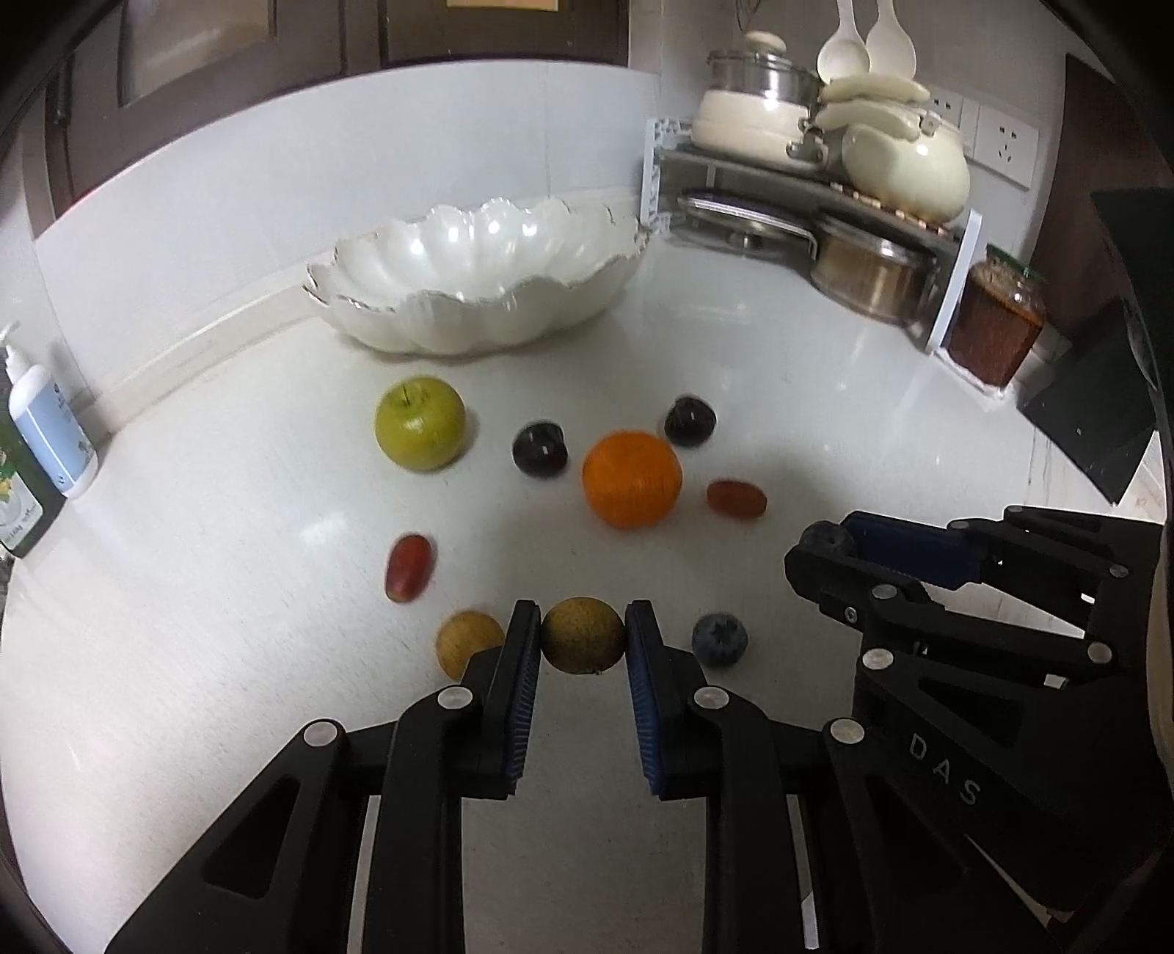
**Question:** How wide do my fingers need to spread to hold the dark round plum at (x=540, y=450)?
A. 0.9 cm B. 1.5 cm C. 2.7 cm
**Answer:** C

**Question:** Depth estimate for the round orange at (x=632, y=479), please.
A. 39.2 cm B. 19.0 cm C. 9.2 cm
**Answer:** B

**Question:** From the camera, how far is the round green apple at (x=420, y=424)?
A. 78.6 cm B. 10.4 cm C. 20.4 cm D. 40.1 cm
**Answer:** C

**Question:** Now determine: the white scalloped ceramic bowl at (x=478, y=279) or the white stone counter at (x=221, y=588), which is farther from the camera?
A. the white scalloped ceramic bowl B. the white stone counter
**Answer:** A

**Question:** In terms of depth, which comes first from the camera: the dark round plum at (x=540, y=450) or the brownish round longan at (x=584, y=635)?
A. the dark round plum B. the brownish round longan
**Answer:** B

